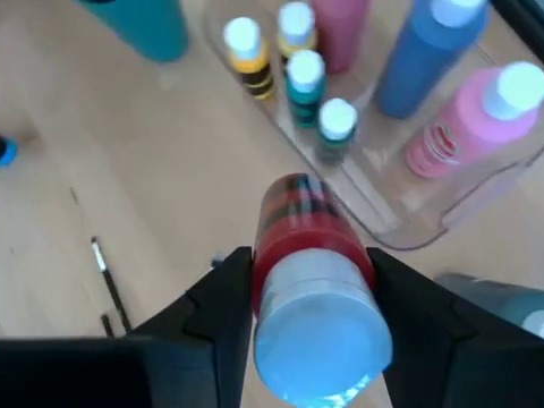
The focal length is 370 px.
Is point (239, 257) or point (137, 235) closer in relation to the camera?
point (239, 257)

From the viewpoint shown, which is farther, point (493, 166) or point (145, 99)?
point (145, 99)

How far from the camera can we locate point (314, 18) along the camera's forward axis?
0.987ft

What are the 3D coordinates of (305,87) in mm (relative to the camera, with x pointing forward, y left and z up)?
(293, -27, 93)

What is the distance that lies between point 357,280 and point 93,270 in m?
0.377

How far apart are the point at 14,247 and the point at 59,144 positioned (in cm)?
12.2

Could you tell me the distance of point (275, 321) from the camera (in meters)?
0.067

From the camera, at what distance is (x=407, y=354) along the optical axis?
7.6 cm

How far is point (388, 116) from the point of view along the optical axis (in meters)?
0.374

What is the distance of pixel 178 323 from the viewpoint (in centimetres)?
6.4

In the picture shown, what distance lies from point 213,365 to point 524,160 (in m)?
0.396

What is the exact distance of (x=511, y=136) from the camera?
0.738 ft

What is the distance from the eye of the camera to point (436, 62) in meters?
0.253

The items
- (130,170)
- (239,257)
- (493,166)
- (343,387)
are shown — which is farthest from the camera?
(130,170)

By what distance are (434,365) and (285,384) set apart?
0.028 metres

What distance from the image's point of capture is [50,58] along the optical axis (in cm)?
42.0

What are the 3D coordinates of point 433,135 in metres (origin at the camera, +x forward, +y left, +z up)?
(0.282, -0.125, 0.053)

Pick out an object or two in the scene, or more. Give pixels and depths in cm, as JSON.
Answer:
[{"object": "red paint bottle", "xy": [304, 234], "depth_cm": 8.9}, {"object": "grey bottle", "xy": [511, 305], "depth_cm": 21.9}, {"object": "white cap", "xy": [322, 326], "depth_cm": 6.7}]
